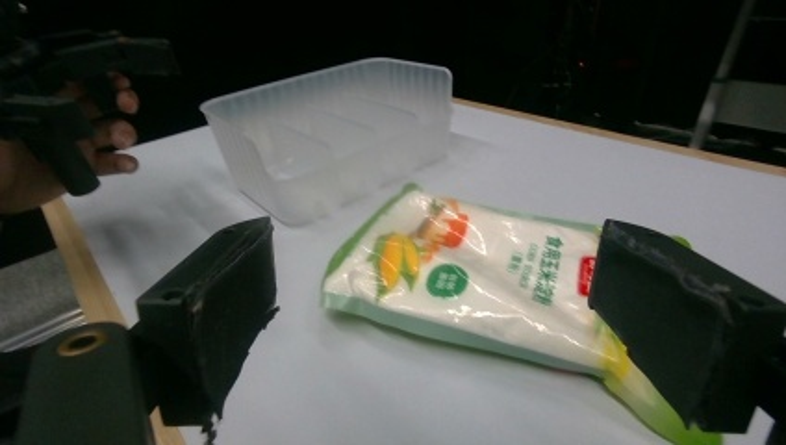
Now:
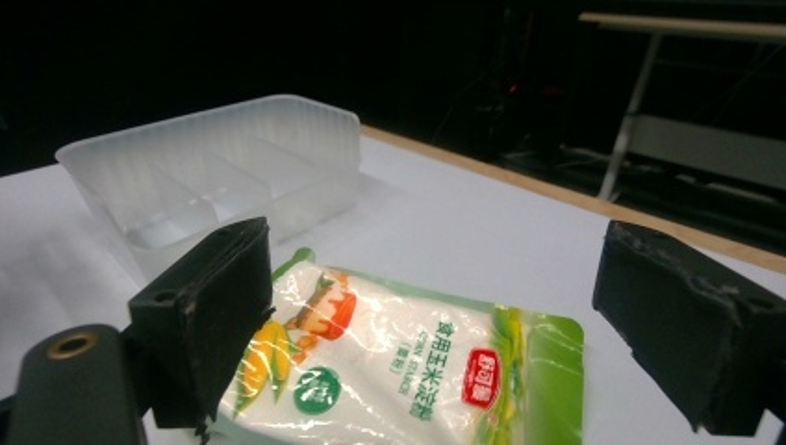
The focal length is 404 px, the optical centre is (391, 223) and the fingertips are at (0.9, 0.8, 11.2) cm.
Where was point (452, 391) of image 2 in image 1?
[568, 287]
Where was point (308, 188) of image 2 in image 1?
[409, 133]
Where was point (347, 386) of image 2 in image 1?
[472, 280]
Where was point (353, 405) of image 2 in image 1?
[480, 294]
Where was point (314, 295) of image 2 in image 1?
[429, 216]
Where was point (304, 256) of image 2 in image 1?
[413, 189]
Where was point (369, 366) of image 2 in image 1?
[488, 267]
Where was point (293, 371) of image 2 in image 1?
[423, 268]
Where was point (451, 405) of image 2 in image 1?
[568, 296]
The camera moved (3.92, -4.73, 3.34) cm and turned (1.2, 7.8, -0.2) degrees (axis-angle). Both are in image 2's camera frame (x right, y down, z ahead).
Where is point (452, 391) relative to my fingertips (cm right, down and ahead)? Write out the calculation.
In image 1: (568, 287)
Lens distortion: small
Corrected for the turn = (568, 287) rotated by (-1.2, -7.8, 0.2) degrees = (506, 293)
Shift in y = 293 − 391 = -98 px
Pixels from centre = 293 − 223 = 70 px
Depth = (focal length × move down − pixels from centre × move ahead) / shift = (404 × (-4.73) − 70 × 3.34) / (-98) = (-1910.92 − 233.8) / (-98) = -2144.72 / (-98) = 21.9 cm
Right of the camera = (x − centre x) × depth / focal length = (452 − 391) × 21.9 / 404 = 3.3 cm
Down from the camera = (y − centre y) × depth / focal length = (391 − 223) × 21.9 / 404 = 9.1 cm
Offset = (right, down, depth) − fingertips = (3.3, 9.1, 21.9) − (0.9, 0.8, 11.2) = (2.4, 8.3, 10.7) cm
Between the fingers? no
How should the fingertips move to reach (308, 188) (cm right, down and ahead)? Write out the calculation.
In image 1: (409, 133)
Lens distortion: small
Corrected for the turn = (409, 133) rotated by (-1.2, -7.8, 0.2) degrees = (354, 142)
Shift in x = 354 − 308 = 46 px
Pixels from centre = 354 − 391 = -37 px
Depth = (focal length × move right − pixels from centre × move ahead) / shift = (404 × 3.92 − (-37) × 3.34) / 46 = (1583.68 − (-123.58)) / 46 = 1707.26 / 46 = 37.1 cm
Right of the camera = (x − centre x) × depth / focal length = (308 − 391) × 37.1 / 404 = -7.6 cm
Down from the camera = (y − centre y) × depth / focal length = (188 − 223) × 37.1 / 404 = -3.2 cm
Offset = (right, down, depth) − fingertips = (-7.6, -3.2, 37.1) − (0.9, 0.8, 11.2) = (-8.5, -4.0, 25.9) cm
Between the fingers? no
